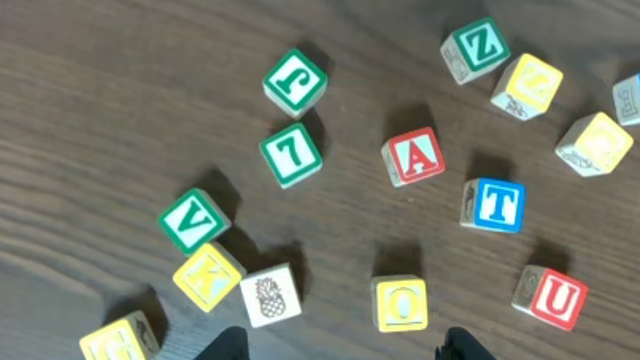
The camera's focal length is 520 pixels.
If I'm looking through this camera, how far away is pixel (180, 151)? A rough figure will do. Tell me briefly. About 0.34m.
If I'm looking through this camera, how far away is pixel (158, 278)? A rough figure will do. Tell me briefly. About 0.34m.
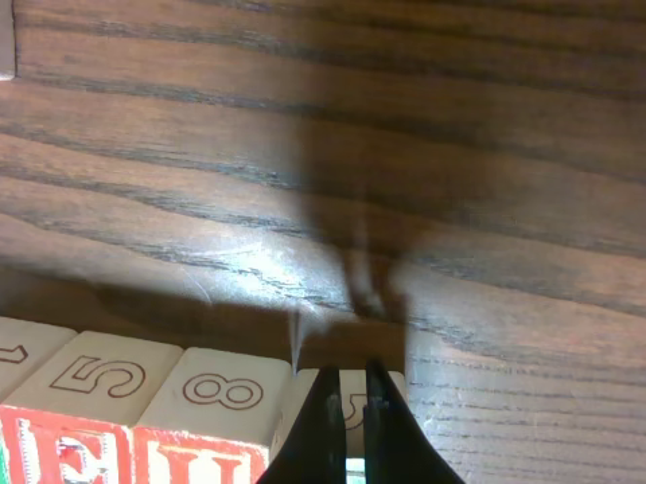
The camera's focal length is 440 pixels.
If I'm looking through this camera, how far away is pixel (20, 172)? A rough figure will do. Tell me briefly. About 0.11m.
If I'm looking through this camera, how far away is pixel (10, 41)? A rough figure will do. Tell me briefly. About 0.10m.
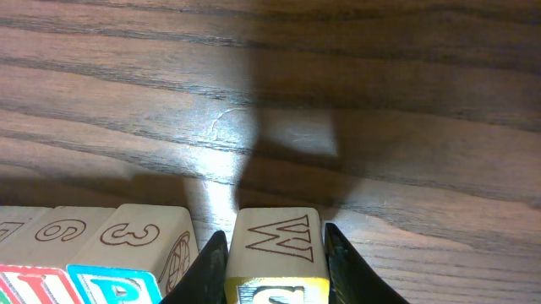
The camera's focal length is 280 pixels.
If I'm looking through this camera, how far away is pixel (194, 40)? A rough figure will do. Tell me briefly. About 0.08m.
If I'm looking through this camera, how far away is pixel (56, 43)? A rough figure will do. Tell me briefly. About 0.08m.
